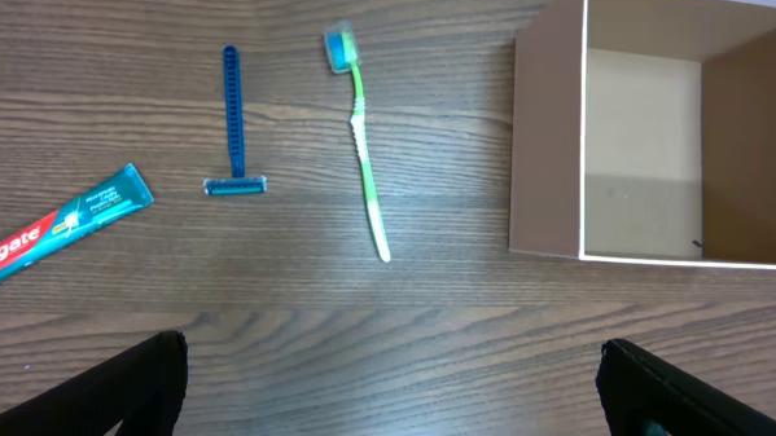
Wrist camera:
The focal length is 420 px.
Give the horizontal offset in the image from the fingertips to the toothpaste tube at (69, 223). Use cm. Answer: 22.6 cm to the left.
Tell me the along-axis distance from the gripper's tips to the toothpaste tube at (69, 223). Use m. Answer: Around 0.183 m.
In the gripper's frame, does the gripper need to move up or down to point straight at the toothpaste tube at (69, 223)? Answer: Down.
